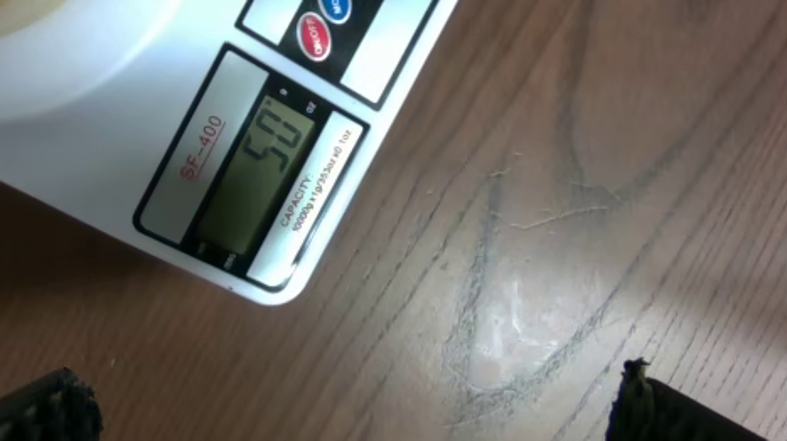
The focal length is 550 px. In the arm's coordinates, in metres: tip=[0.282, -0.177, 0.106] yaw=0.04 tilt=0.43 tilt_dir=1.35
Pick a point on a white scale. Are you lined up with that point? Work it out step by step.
White scale: pixel (206, 159)
Where the gripper would land: (319, 291)
Offset right in the picture ≈ -0.039 m
Offset up in the picture ≈ 0.049 m
Picture right, in the arm's axes = (cos(yaw), sin(yaw)) = (cos(0.04), sin(0.04)) = (0.999, 0.040)
Picture up, in the arm's axes = (-sin(yaw), cos(yaw)) = (-0.040, 0.999)
Move = offset right * picture right + offset up * picture up = -0.039 * (0.999, 0.040) + 0.049 * (-0.040, 0.999) = (-0.041, 0.047) m
New position = tip + move = (0.282, -0.177) + (-0.041, 0.047) = (0.241, -0.130) m
Length of the move = sqrt((-0.041)^2 + 0.047^2) = 0.062 m
Lined up (within 0.02 m)? 0.062 >= 0.02, so no
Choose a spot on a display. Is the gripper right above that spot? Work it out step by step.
Display: pixel (262, 167)
Where the gripper would land: (319, 291)
Offset right in the picture ≈ -0.021 m
Offset up in the picture ≈ 0.046 m
Picture right, in the arm's axes = (cos(yaw), sin(yaw)) = (cos(0.04), sin(0.04)) = (0.999, 0.040)
Picture up, in the arm's axes = (-sin(yaw), cos(yaw)) = (-0.040, 0.999)
Move = offset right * picture right + offset up * picture up = -0.021 * (0.999, 0.040) + 0.046 * (-0.040, 0.999) = (-0.023, 0.045) m
New position = tip + move = (0.282, -0.177) + (-0.023, 0.045) = (0.259, -0.132) m
Length of the move = sqrt((-0.023)^2 + 0.045^2) = 0.051 m
Lined up (within 0.02 m)? 0.051 >= 0.02, so no
